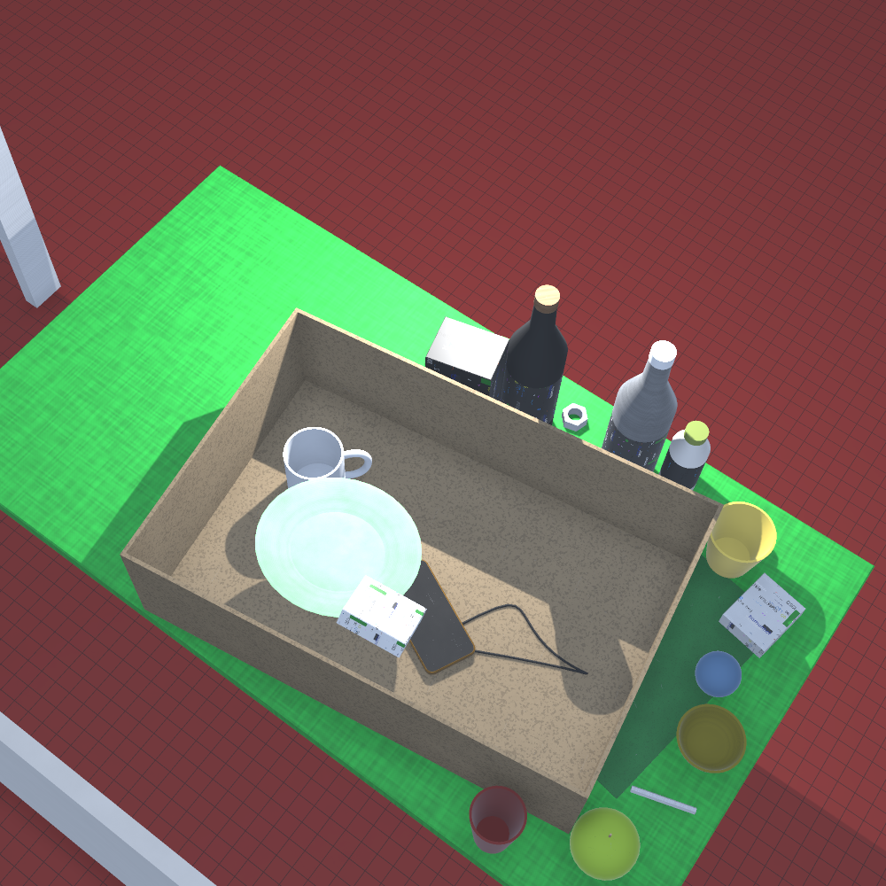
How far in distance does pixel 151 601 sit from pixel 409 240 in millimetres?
1443

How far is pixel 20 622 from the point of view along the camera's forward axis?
238.4cm

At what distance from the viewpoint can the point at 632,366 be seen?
106.59 inches

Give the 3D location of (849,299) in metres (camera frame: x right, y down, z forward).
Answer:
(0.890, -0.316, 2.813)

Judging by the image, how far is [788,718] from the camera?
2.345m

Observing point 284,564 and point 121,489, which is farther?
point 121,489

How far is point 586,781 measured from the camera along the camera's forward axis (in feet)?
5.089

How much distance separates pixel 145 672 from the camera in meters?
2.345

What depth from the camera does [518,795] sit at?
1.449m

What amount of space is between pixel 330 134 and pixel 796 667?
6.021 feet

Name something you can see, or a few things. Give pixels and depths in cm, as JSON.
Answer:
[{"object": "box", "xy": [762, 615], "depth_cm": 163.8}, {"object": "cup", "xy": [740, 540], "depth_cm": 171.2}]

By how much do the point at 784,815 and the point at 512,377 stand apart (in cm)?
108.3

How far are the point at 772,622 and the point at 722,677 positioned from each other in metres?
0.117

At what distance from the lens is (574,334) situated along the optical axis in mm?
2742

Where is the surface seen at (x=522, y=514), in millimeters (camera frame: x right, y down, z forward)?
(106, 96, 1723)

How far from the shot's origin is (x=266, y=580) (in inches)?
65.51

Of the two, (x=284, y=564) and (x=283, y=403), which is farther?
(x=283, y=403)

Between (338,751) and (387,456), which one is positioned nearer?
(338,751)
